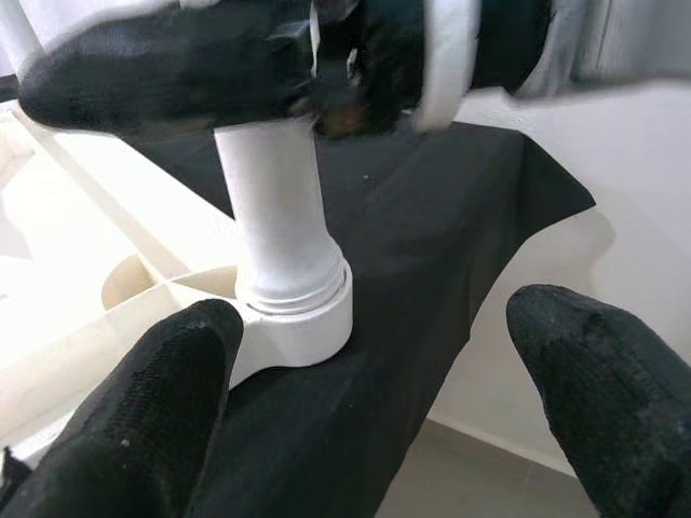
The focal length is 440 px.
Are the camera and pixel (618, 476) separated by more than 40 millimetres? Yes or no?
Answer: yes
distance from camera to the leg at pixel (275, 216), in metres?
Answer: 0.186
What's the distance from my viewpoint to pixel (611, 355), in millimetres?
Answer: 70
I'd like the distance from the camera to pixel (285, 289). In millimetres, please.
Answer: 210
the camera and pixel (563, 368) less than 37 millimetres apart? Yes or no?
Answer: no
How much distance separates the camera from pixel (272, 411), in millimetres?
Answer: 218
